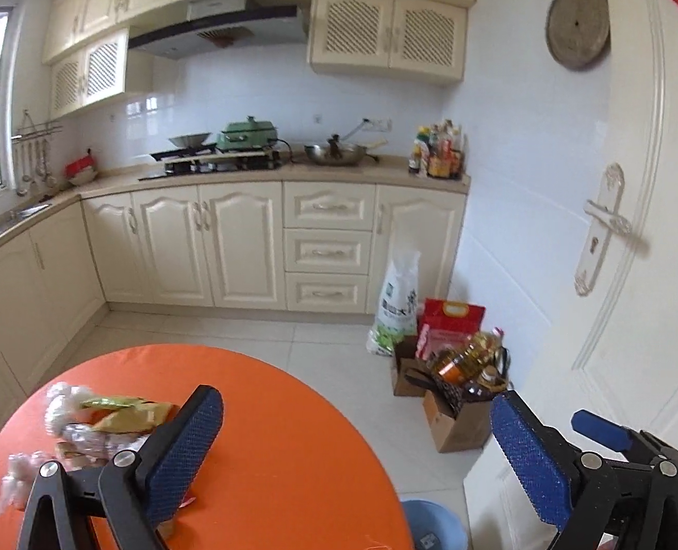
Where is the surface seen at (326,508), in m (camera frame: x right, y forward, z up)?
(-0.013, 0.224, -0.195)

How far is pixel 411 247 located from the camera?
4.736ft

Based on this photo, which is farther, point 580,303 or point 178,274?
point 178,274

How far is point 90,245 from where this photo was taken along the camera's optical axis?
4.611ft

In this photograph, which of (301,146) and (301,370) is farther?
(301,146)

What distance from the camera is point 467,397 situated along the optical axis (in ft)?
2.867

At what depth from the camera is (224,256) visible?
1.459 metres

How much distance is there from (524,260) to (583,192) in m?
0.323

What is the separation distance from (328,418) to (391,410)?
918mm

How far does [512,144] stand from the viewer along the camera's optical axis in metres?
0.924

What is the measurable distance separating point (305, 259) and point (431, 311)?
0.619m

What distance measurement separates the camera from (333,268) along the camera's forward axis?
58.82 inches

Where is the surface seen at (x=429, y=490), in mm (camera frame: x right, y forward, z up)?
(278, 827, -666)

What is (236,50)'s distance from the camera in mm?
1479

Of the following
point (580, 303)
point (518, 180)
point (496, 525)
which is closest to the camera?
point (580, 303)

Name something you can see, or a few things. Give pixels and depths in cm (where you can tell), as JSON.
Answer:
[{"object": "round orange table", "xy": [277, 480], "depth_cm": 24.6}, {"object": "white door", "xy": [638, 300]}, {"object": "white rice sack", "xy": [398, 310], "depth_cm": 127.8}]

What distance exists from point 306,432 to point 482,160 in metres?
1.228

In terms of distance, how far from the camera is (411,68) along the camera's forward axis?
128.1 cm
